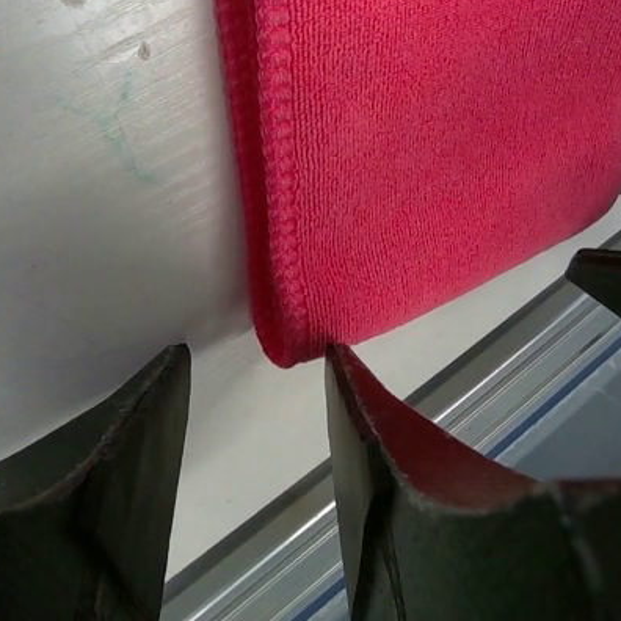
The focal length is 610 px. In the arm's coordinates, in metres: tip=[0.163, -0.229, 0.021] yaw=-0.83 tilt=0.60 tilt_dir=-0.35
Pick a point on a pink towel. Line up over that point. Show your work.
Pink towel: at (458, 44)
Spot straight below the gripper: (251, 341)
Gap right in the picture ≈ 0.052 m
Gap up in the picture ≈ 0.066 m
Picture right, in the arm's axes = (cos(yaw), sin(yaw)) = (cos(-0.83), sin(-0.83)) = (0.675, -0.738)
Picture up, in the arm's axes = (-sin(yaw), cos(yaw)) = (0.738, 0.675)
Move = gap right * picture right + gap up * picture up = 0.052 * (0.675, -0.738) + 0.066 * (0.738, 0.675) = (0.084, 0.006) m
Goal = tip + move = (0.163, -0.229) + (0.084, 0.006) = (0.247, -0.223) m
Length of the move = sqrt(0.084^2 + 0.006^2) = 0.084 m
Lined up before moving (within 0.02 m)? 0.084 >= 0.02, so no
